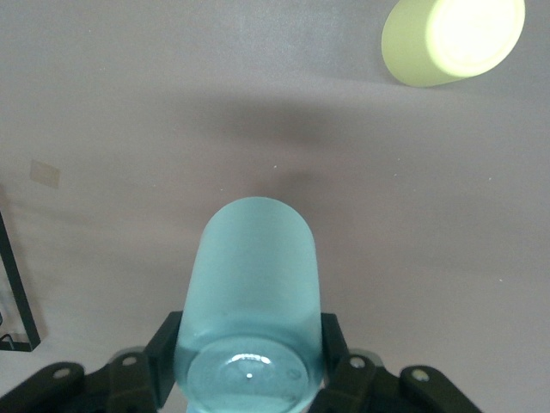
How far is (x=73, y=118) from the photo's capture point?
0.315 metres

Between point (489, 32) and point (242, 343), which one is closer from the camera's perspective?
point (242, 343)

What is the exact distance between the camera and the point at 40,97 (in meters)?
0.309

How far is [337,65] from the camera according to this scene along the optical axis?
11.21 inches

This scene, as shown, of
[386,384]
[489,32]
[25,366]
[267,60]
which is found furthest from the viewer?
[25,366]

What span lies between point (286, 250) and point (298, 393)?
2.28 inches

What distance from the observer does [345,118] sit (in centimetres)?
30.1

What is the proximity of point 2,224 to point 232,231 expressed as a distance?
1.139 ft

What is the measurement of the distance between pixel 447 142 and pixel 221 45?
0.220 m

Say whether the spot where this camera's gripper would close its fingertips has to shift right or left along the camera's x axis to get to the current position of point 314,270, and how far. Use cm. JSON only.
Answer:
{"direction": "right", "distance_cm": 2.9}

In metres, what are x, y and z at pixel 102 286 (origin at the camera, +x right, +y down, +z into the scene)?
(-0.205, 0.092, 0.389)

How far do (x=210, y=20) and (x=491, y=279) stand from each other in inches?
14.87

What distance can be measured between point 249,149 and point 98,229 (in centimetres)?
19.1

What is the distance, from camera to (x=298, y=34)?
10.91 inches

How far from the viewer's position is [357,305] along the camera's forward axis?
1.237 feet

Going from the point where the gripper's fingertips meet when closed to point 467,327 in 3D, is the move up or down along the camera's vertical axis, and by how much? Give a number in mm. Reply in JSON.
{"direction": "down", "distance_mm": 78}

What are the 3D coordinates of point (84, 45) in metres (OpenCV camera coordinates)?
(-0.169, -0.143, 0.289)

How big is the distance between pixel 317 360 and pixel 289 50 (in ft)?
0.816

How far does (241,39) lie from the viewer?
0.281 metres

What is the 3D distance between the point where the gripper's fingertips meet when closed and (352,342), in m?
0.274

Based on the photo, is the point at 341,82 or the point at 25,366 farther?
the point at 25,366

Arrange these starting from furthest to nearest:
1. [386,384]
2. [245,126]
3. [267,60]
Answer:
1. [245,126]
2. [267,60]
3. [386,384]

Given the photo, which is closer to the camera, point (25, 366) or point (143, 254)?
point (143, 254)

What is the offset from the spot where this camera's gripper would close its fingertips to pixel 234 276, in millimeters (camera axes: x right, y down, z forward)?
(-6, -33, -32)

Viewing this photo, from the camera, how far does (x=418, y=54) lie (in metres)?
0.217

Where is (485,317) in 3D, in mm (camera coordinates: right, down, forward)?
(236, 124, 373)

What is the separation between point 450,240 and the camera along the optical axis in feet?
1.114
